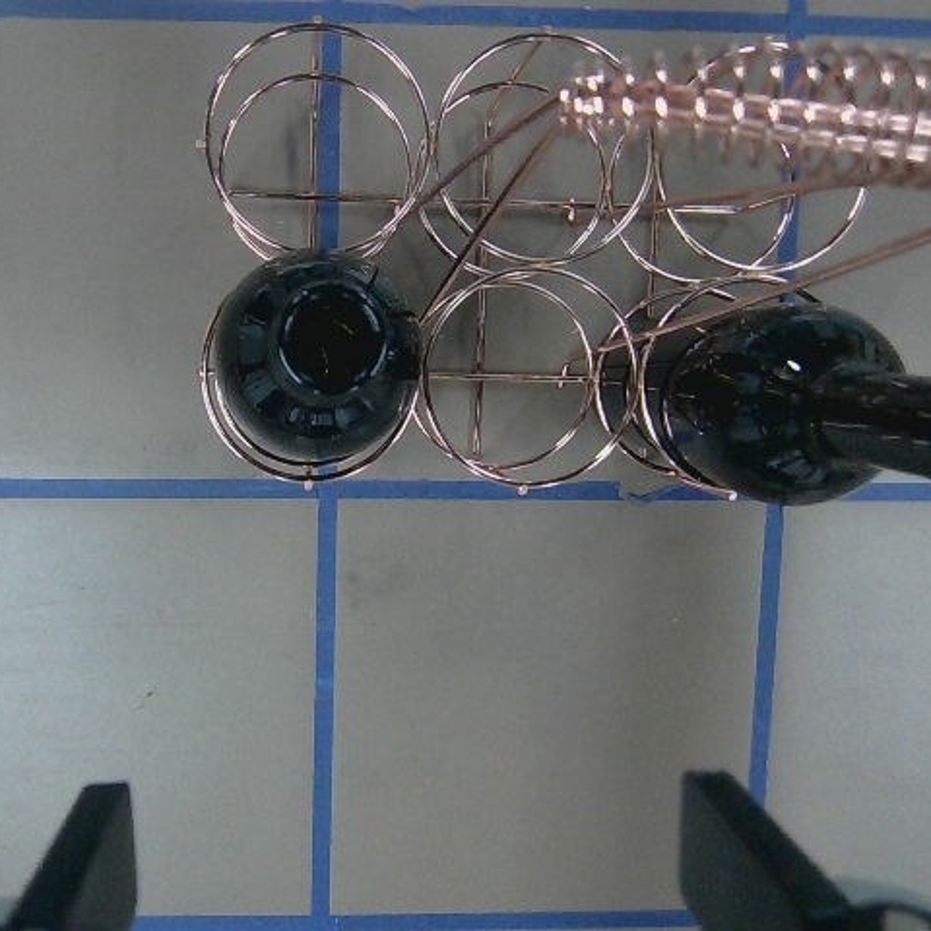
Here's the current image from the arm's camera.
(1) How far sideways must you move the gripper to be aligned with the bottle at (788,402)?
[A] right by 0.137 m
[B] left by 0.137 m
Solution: [A] right by 0.137 m
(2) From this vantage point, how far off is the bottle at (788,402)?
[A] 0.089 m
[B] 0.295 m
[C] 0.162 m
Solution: [B] 0.295 m
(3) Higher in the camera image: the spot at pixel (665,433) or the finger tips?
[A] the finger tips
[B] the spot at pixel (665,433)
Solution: [B] the spot at pixel (665,433)
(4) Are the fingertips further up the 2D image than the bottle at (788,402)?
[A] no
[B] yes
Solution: [A] no
